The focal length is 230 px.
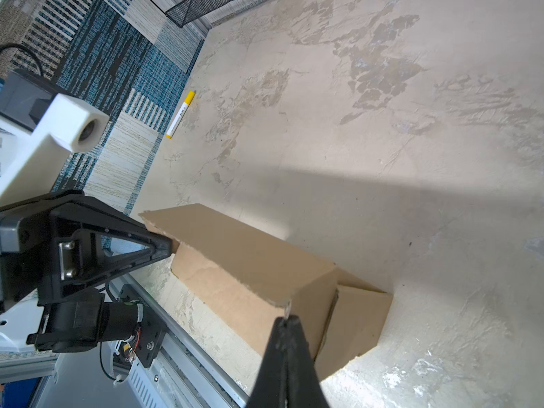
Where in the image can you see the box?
(245,261)

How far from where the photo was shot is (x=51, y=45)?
565 mm

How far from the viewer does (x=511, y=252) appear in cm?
18.9

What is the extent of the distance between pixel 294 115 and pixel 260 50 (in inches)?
9.34

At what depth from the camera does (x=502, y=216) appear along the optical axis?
0.655 feet

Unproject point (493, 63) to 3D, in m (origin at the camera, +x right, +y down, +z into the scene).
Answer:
(0.247, -0.146, 0.240)

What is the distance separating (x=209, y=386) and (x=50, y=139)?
340 millimetres

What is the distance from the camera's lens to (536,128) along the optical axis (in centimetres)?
20.3

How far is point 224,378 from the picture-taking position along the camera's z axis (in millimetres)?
328

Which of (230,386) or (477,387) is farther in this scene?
(230,386)

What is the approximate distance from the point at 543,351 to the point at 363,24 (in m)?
0.438

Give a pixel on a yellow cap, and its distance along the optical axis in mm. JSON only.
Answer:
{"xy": [190, 98], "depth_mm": 658}

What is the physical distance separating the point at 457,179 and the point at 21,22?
0.866 m

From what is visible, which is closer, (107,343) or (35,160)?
(35,160)

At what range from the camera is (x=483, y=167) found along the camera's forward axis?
219 millimetres

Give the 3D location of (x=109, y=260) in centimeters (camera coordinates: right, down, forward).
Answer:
(-14.1, 4.6, 21.0)

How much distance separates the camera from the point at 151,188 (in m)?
0.647

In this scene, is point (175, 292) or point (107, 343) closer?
point (175, 292)

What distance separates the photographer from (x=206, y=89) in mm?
632
